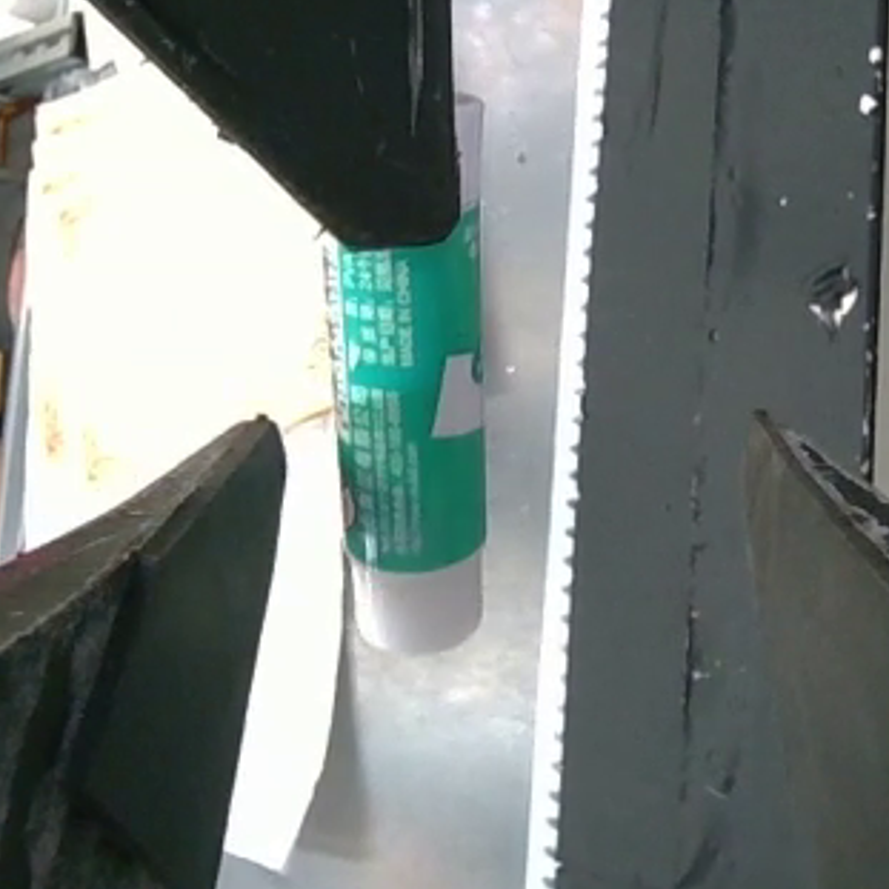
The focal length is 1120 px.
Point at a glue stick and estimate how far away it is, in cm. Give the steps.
Position in the image: (401, 301)
Edge pixels: (336, 376), (482, 375)
Apparent size = √((482 − 336)² + (376 − 375)²) = 146 px
Physical size ≈ 1.8 cm
Depth = focal length × physical size ÷ apparent size = 1120 × 1.8 ÷ 146 = 13.8 cm
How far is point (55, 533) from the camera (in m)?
0.627
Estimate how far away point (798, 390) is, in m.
0.382
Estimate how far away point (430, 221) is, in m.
0.121
